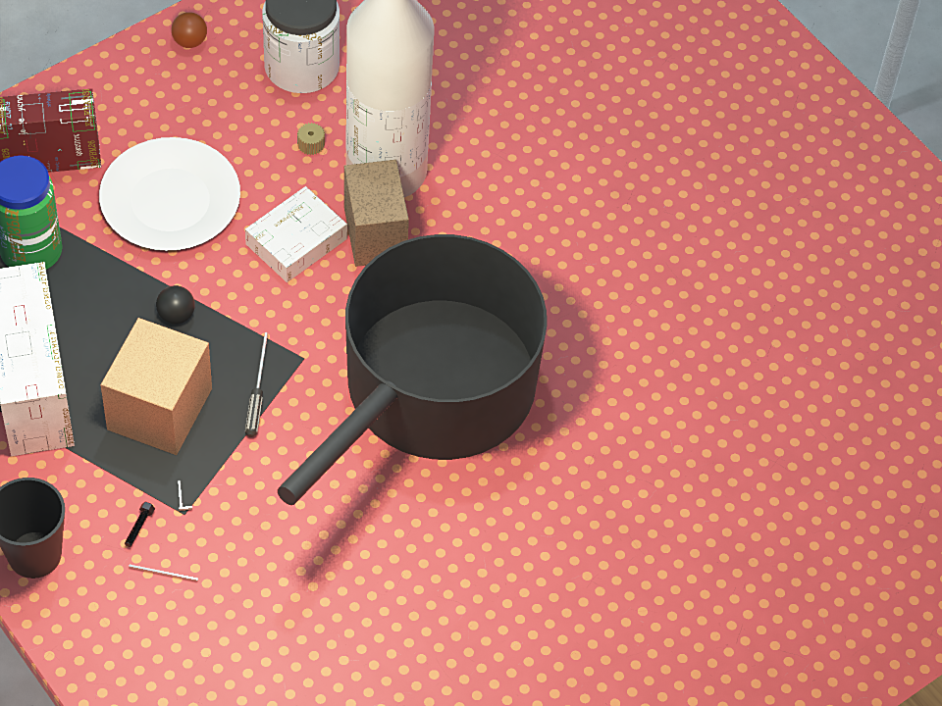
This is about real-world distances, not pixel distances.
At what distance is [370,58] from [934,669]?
816mm

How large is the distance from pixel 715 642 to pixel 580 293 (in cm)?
42.3

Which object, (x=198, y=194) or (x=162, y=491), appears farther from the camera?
(x=198, y=194)

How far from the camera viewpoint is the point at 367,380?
8.211ft

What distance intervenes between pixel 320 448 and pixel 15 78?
1.56 metres

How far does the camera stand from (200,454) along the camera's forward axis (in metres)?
2.55

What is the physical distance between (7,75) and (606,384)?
1.50 meters

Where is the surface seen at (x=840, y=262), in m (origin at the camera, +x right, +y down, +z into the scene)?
(0.394, -0.097, 2.719)

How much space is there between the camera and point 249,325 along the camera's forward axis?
8.668ft

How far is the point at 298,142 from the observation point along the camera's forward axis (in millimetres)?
2760

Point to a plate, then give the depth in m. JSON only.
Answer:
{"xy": [170, 193], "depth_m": 2.724}

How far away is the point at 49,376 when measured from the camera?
8.130ft

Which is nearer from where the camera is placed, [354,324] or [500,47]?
[354,324]

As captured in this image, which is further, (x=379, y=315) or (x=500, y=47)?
(x=500, y=47)

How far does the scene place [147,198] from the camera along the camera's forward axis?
2.72 metres

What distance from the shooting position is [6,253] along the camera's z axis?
2638 millimetres

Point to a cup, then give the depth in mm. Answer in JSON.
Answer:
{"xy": [31, 526], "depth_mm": 2486}

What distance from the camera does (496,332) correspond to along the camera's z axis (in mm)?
2646

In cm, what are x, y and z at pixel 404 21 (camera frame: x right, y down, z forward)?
(-6.6, -32.9, 252.4)
